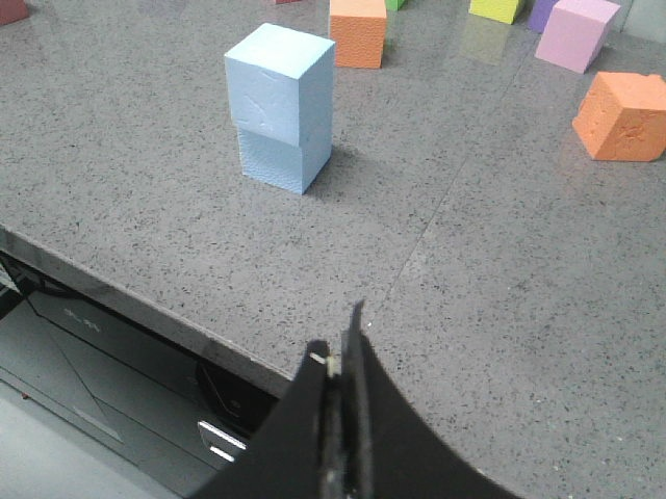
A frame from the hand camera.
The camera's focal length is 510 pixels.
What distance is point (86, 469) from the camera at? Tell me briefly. The camera is separated from point (86, 469) by 107.3 cm.
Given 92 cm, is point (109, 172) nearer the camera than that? yes
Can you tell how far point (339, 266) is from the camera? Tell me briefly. The z-distance from the camera to point (339, 266) is 39.1 cm.
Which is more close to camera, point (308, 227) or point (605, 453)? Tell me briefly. Weighing point (308, 227) against point (605, 453) for camera distance, the nearer is point (605, 453).
